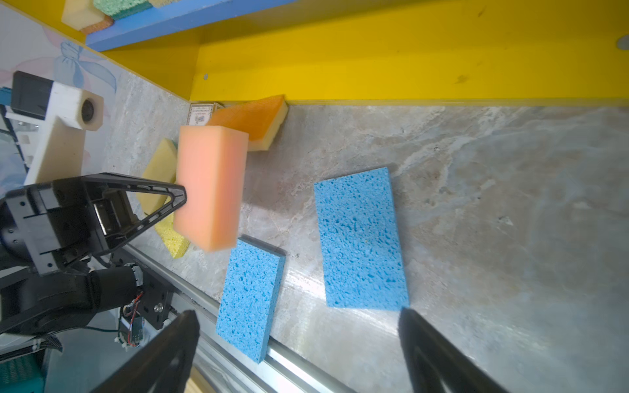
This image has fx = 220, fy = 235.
If the wrist turned the camera away from the orange sponge at pixel 213,146, would it be turning left or right?
Right
Should the operator aim the camera further left or right to push the dull yellow sponge at pixel 160,171 out of the frame sooner?
Right
